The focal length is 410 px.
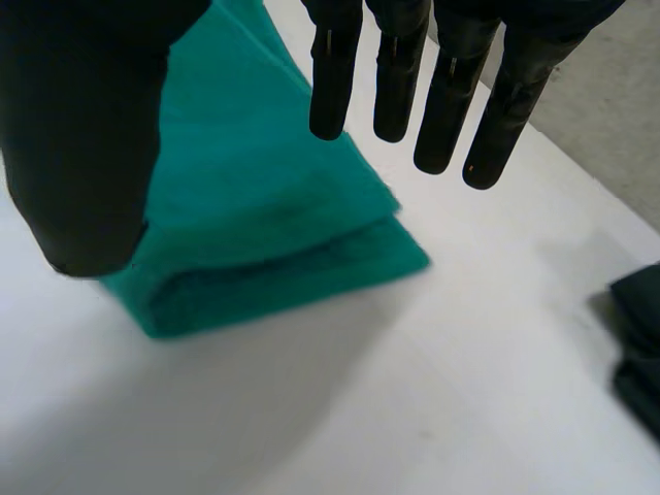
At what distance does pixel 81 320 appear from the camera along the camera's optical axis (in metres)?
0.15

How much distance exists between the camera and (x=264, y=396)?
0.536 feet

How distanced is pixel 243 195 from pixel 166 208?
45mm

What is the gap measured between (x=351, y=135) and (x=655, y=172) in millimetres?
494

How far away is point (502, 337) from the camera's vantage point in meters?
0.25

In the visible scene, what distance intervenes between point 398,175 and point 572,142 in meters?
0.43

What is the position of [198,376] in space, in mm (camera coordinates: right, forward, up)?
(-50, 157, -51)

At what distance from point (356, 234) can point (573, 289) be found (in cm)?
21.1

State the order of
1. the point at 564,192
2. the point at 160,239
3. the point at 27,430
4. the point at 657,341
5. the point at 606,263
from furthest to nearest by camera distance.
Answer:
the point at 564,192, the point at 606,263, the point at 657,341, the point at 160,239, the point at 27,430

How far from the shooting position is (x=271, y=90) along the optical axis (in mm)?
303

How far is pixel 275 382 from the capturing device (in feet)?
0.56

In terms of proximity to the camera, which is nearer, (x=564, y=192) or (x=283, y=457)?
(x=283, y=457)

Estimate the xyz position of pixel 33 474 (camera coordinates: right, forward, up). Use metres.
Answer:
(-0.087, 0.120, -0.069)

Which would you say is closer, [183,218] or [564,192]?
[183,218]

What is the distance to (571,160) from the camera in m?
0.61

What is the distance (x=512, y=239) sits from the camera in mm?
340

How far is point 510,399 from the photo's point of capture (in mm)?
224

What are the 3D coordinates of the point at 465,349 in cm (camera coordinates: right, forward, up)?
(8.0, 23.2, -6.0)

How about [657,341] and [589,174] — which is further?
[589,174]

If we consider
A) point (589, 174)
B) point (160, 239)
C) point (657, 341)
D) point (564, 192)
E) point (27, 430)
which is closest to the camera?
point (27, 430)

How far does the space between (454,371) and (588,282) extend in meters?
0.22

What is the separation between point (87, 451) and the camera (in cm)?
12.8

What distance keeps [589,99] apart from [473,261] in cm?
44.8
